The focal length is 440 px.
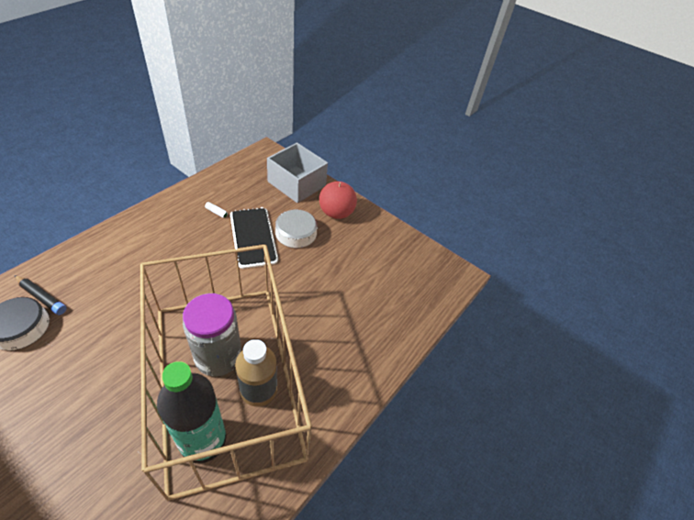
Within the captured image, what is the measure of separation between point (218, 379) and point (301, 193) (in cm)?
45.1

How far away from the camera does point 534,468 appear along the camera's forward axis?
1.43m

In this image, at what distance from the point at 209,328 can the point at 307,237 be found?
1.068 ft

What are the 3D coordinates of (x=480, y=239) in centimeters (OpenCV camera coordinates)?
(63.4, -9.7, 210.3)

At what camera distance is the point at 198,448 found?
0.58 meters

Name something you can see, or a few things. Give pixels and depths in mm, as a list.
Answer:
- marker [41, 295]: 750 mm
- bottle [190, 412]: 510 mm
- bin [298, 167]: 1074 mm
- jar [212, 334]: 616 mm

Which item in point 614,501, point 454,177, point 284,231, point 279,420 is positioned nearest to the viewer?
point 279,420

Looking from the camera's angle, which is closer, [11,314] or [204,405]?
[204,405]

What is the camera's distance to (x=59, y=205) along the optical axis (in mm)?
1967

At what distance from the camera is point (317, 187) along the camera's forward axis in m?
1.02

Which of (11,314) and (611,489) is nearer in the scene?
(11,314)

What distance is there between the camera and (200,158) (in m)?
2.07

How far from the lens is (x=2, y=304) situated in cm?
71.4

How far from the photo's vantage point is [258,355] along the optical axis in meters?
0.60

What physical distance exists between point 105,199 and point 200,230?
1.39m

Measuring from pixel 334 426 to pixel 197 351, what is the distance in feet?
0.77

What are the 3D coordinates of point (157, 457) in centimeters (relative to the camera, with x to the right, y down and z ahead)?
(-26.7, 27.7, 62.2)

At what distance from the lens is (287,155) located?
1029 mm
